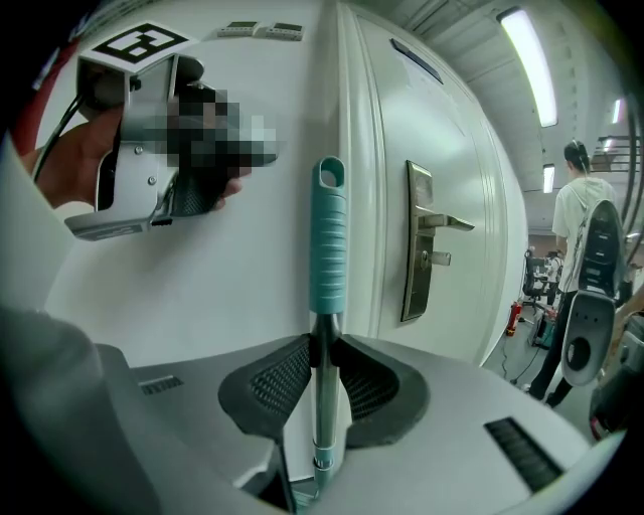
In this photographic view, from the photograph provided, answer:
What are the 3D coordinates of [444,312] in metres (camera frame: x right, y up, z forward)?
(0.344, -0.158, 0.362)

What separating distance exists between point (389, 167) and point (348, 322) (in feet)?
0.954

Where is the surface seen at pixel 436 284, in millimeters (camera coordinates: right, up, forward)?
(277, -66, 329)

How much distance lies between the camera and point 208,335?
0.167 m

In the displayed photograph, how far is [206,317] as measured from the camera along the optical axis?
16.6 centimetres

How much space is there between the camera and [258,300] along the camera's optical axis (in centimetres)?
19.0

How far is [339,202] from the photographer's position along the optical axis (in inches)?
3.74

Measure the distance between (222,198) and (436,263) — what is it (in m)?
0.352

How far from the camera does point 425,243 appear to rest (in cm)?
28.1

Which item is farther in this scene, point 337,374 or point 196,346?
point 196,346

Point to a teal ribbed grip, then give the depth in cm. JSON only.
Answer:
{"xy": [329, 236], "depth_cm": 9.6}

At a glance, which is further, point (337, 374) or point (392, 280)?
point (392, 280)

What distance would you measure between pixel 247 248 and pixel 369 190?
202mm

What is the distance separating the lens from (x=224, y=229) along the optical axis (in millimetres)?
171

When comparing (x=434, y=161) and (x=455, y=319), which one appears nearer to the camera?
(x=434, y=161)

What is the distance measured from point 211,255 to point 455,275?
56.9cm

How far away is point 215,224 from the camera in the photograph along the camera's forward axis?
16.6 cm

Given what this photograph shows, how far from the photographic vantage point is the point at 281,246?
0.197m
